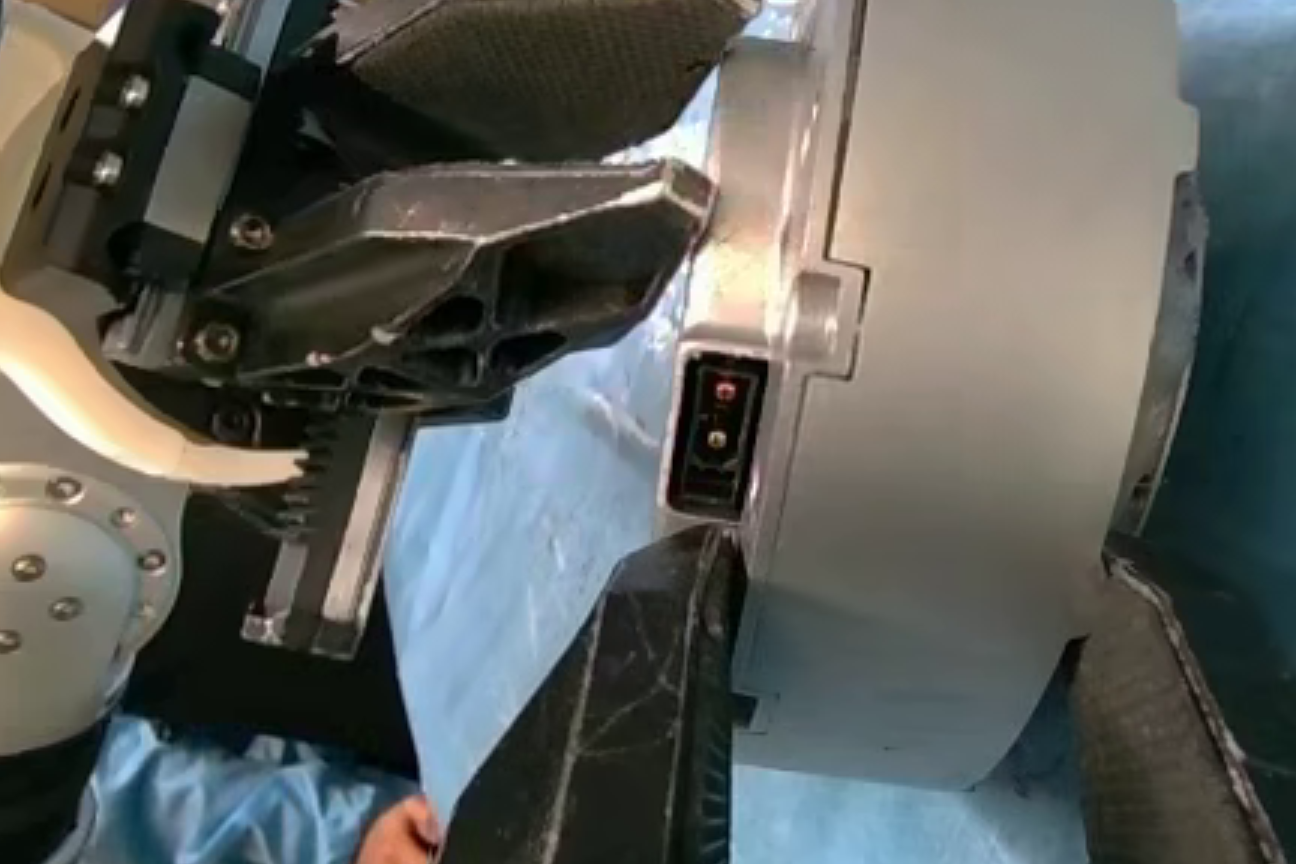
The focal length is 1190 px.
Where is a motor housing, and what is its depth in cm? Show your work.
Pixel: (964, 319)
Endpoints: (686, 295), (1183, 377)
Apparent size = √((1183 − 686)² + (377 − 295)²) = 504 px
Real size ≈ 3.9 cm
Distance = focal length × real size / apparent size = 1190 × 3.9 / 504 = 9.2 cm
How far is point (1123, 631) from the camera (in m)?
0.083
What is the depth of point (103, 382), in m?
0.153
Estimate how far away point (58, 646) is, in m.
0.227
